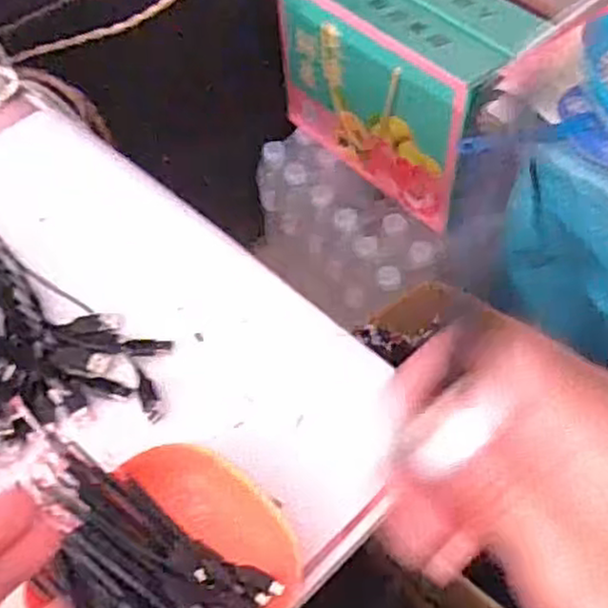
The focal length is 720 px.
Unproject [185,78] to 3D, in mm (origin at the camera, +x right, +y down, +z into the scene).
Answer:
(-151, -287, 947)

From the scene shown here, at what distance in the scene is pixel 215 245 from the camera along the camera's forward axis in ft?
1.963

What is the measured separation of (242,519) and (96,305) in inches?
8.17

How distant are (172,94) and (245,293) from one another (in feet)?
1.563

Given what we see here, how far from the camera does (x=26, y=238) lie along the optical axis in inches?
24.20

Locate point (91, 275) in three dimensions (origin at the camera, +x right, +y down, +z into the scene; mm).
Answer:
(-166, -22, 582)

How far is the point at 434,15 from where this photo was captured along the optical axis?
844 mm

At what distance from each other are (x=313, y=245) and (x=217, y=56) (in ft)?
0.938

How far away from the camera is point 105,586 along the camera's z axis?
0.396m

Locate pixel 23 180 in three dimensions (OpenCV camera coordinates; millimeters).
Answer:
(-245, -108, 658)

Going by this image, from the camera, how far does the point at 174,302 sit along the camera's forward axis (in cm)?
55.7

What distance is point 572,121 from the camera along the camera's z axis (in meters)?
0.604

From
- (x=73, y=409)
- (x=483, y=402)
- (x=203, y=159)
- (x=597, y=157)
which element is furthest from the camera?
(x=203, y=159)

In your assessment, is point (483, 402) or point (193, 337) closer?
point (483, 402)

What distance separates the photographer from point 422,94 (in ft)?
2.708

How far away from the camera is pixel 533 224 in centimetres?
67.3

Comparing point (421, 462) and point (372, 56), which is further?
point (372, 56)

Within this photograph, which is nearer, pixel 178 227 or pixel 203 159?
pixel 178 227

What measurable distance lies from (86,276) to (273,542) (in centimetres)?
26.7

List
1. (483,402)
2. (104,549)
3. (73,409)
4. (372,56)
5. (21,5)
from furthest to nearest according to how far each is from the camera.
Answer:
(372,56), (21,5), (73,409), (104,549), (483,402)

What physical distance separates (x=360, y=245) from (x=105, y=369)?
0.516 metres

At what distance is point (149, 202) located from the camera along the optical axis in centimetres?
63.8

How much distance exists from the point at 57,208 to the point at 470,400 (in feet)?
1.719
